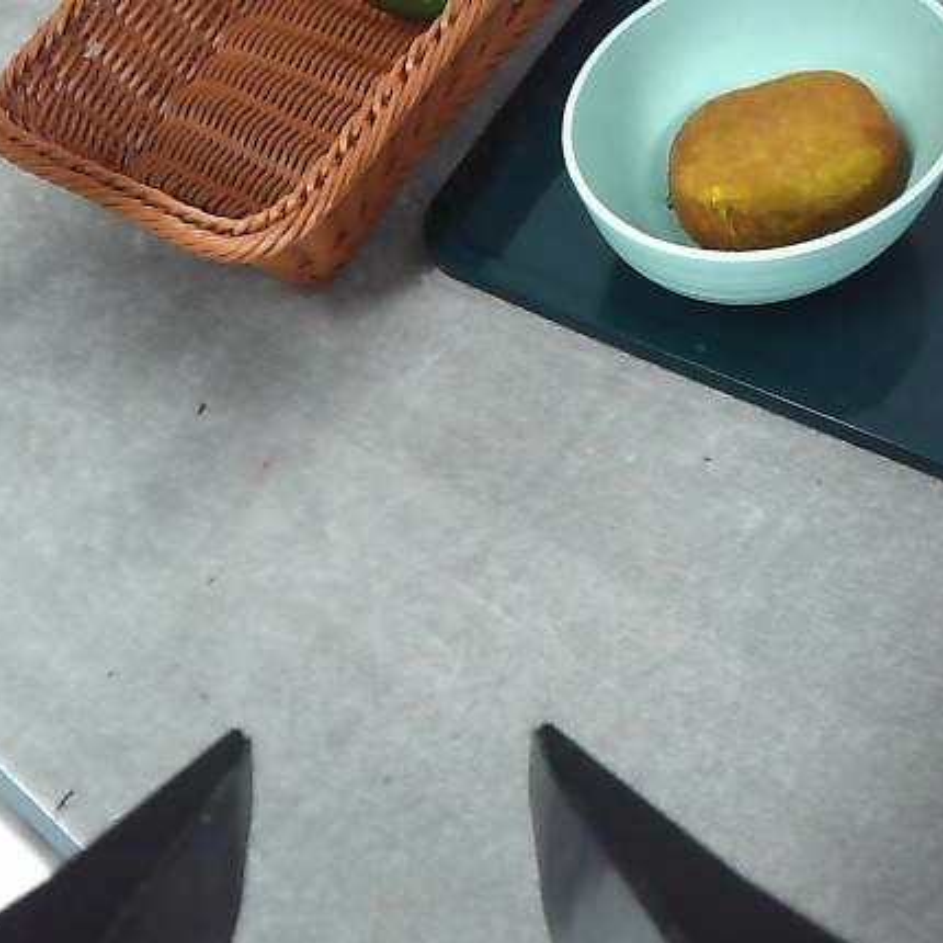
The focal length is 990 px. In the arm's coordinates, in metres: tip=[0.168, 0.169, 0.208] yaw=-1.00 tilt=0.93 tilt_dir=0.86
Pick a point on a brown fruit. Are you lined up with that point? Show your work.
Brown fruit: at (786, 158)
Where the gripper would land, going straight down: (621, 933)
Gap right in the image ~ 0.081 m
Gap up in the image ~ 0.214 m
Image right, in the arm's axes = (cos(yaw), sin(yaw)) = (cos(-1.00), sin(-1.00)) = (0.540, -0.841)
Image up, in the arm's axes = (-sin(yaw), cos(yaw)) = (0.841, 0.540)
Move = gap right * image right + gap up * image up = 0.081 * (0.540, -0.841) + 0.214 * (0.841, 0.540) = (0.224, 0.047) m
Target = tip + move = (0.168, 0.169) + (0.224, 0.047) = (0.392, 0.216) m
Distance to move = sqrt(0.224**2 + 0.047**2) = 0.229 m
Lined up (within 0.02 m)? 0.229 >= 0.02, so no
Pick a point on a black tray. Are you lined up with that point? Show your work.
Black tray: at (895, 373)
Where the gripper would land, going straight down: (621, 933)
Gap right in the image ~ 0.104 m
Gap up in the image ~ 0.162 m
Image right, in the arm's axes = (cos(yaw), sin(yaw)) = (cos(-1.00), sin(-1.00)) = (0.540, -0.841)
Image up, in the arm's axes = (-sin(yaw), cos(yaw)) = (0.841, 0.540)
Move = gap right * image right + gap up * image up = 0.104 * (0.540, -0.841) + 0.162 * (0.841, 0.540) = (0.192, 0.000) m
Target = tip + move = (0.168, 0.169) + (0.192, 0.000) = (0.360, 0.169) m
Distance to move = sqrt(0.192**2 + 0.000**2) = 0.192 m
Lined up (within 0.02 m)? 0.192 >= 0.02, so no
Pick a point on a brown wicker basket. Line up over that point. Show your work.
Brown wicker basket: at (259, 110)
Where the gripper would land, going straight down: (621, 933)
Gap right in the image ~ -0.121 m
Gap up in the image ~ 0.349 m
Image right, in the arm's axes = (cos(yaw), sin(yaw)) = (cos(-1.00), sin(-1.00)) = (0.540, -0.841)
Image up, in the arm's axes = (-sin(yaw), cos(yaw)) = (0.841, 0.540)
Move = gap right * image right + gap up * image up = -0.121 * (0.540, -0.841) + 0.349 * (0.841, 0.540) = (0.228, 0.290) m
Target = tip + move = (0.168, 0.169) + (0.228, 0.290) = (0.396, 0.459) m
Distance to move = sqrt(0.228**2 + 0.290**2) = 0.369 m
Already lined up (within 0.02 m)? 0.369 >= 0.02, so no
